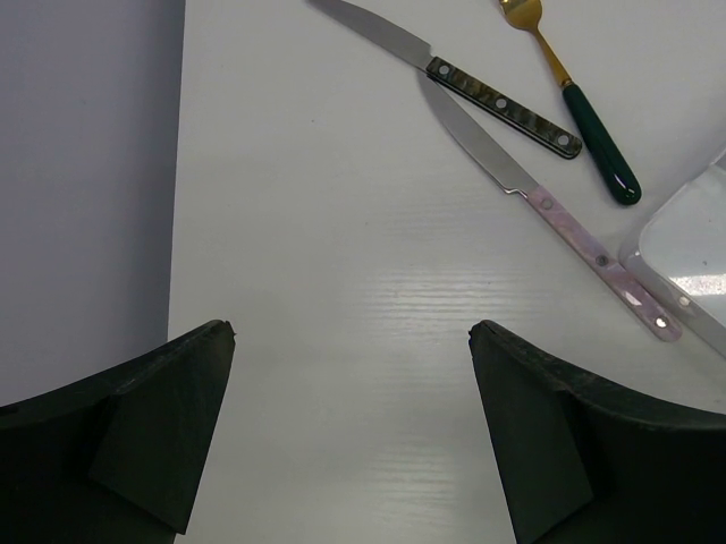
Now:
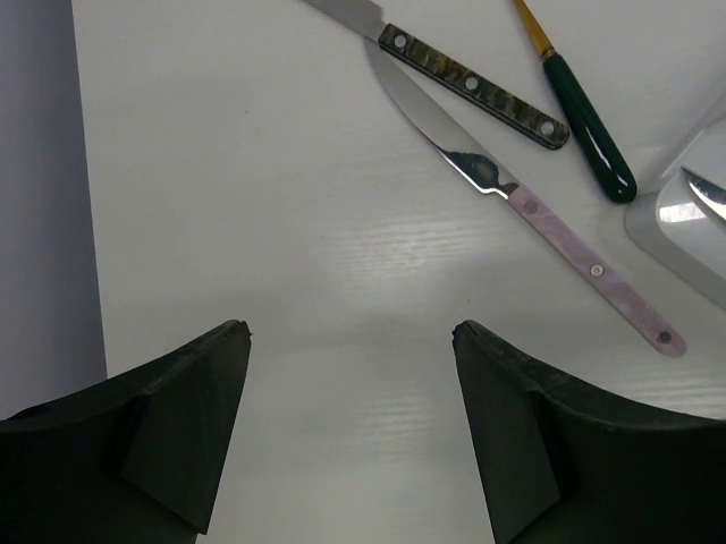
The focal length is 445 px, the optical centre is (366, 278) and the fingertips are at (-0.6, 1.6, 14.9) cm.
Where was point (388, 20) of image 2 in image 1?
[436, 54]
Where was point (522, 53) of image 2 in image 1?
[545, 85]
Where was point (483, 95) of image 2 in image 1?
[510, 113]
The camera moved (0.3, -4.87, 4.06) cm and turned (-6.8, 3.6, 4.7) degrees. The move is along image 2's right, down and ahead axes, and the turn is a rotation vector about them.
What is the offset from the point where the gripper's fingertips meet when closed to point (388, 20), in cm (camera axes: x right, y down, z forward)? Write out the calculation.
Match in image 1: (436, 54)
Lens distortion: small
Corrected for the turn = (436, 54) rotated by (6.8, -3.6, -4.7) degrees = (390, -19)
Disparity in y = -19 - 20 = -39 px
Pixels from centre = -19 - 278 = -297 px
Depth = (focal length * move down - pixels from centre * move ahead) / disparity = (445 * (-4.87) - (-297) * 4.06) / (-39) = (-2167.15 - (-1205.82)) / (-39) = -961.33 / (-39) = 24.6 cm
Right of the camera: about 1.3 cm
Down from the camera: about -14.4 cm
From the fingertips = (right, down, depth) - fingertips = (1.3, -14.4, 24.6) - (-0.6, 1.6, 14.9) = (1.9, -16.0, 9.7) cm
Between the fingers? no
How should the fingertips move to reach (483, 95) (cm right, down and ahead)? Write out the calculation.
Match in image 1: (510, 113)
Lens distortion: small
Corrected for the turn = (510, 113) rotated by (6.8, -3.6, -4.7) degrees = (470, 43)
Disparity in y = 43 - 95 = -52 px
Pixels from centre = 43 - 278 = -235 px
Depth = (focal length * move down - pixels from centre * move ahead) / disparity = (445 * (-4.87) - (-235) * 4.06) / (-52) = (-2167.15 - (-954.1)) / (-52) = -1213.05 / (-52) = 23.3 cm
Right of the camera = (x - centre x) * depth / focal length = (483 - 366) * 23.3 / 445 = 6.1 cm
Down from the camera = (y - centre y) * depth / focal length = (95 - 278) * 23.3 / 445 = -9.6 cm
From the fingertips = (right, down, depth) - fingertips = (6.1, -9.6, 23.3) - (-0.6, 1.6, 14.9) = (6.7, -11.2, 8.4) cm
Between the fingers? no
